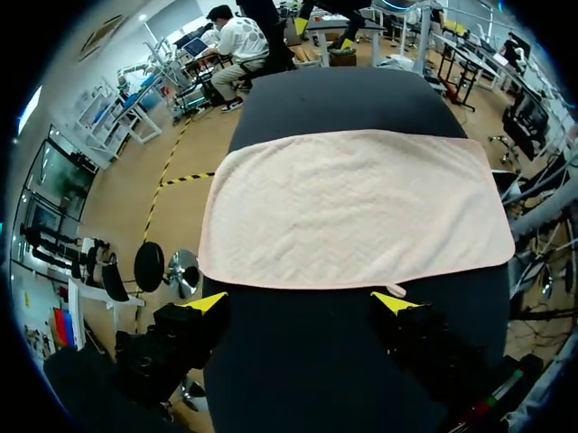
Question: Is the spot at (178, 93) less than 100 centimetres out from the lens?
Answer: No

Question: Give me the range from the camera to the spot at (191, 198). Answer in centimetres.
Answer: Roughly 136.4 centimetres

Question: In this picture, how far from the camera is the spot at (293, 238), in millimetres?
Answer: Roughly 337 millimetres

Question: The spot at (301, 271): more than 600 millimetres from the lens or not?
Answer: No

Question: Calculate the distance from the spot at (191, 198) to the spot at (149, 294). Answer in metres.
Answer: Roughly 0.875 metres

